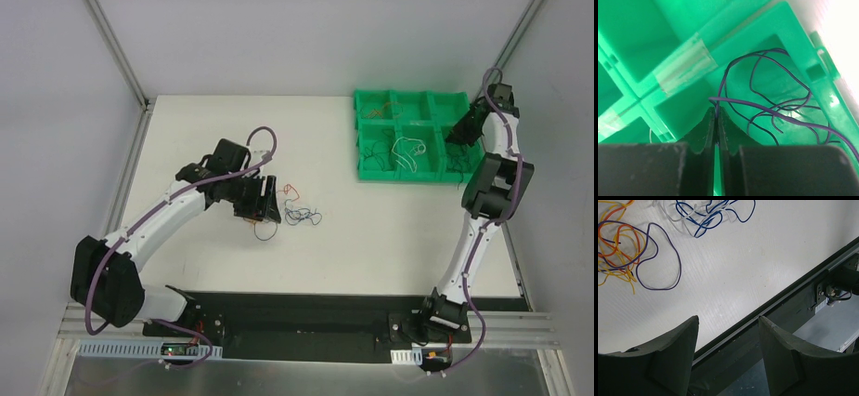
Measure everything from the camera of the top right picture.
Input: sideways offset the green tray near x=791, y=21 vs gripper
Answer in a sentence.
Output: The left/right gap between the gripper fingers and the green tray near x=791, y=21 measures 1.4 in to the right.
